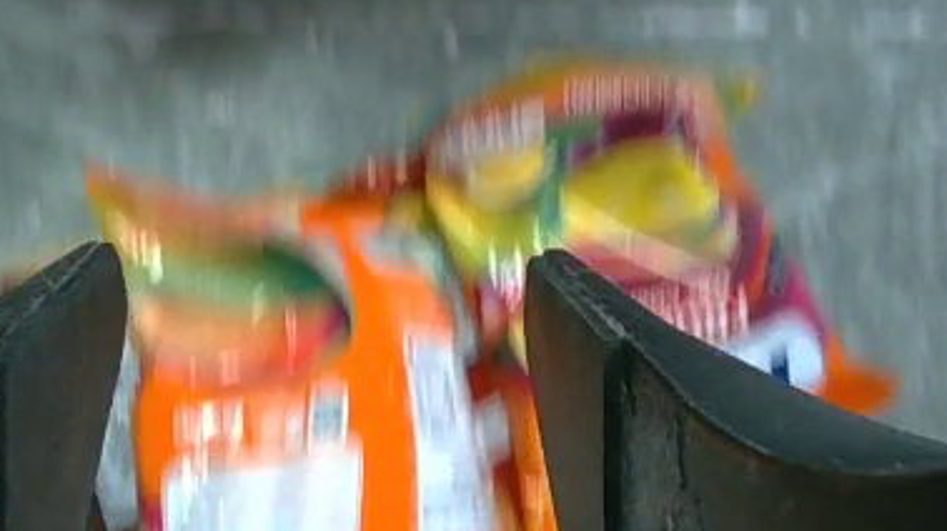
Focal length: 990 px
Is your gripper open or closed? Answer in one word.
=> Open
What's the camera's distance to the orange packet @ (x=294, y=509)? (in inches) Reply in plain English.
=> The orange packet @ (x=294, y=509) appears at a camera distance of 9.6 in.
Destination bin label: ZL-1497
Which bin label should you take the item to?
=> ZL-1497
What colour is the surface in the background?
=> Grey
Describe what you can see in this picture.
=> A blurry view shows colourful, shiny packets on a grey surface, with two dark gripper fingers in front of them.
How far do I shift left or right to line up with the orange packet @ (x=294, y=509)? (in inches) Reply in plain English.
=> The lateral shift required before the jaws line up with the orange packet @ (x=294, y=509) is 0.5 in to the left.
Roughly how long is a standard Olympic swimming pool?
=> An Olympic swimming pool is 50 metres long.
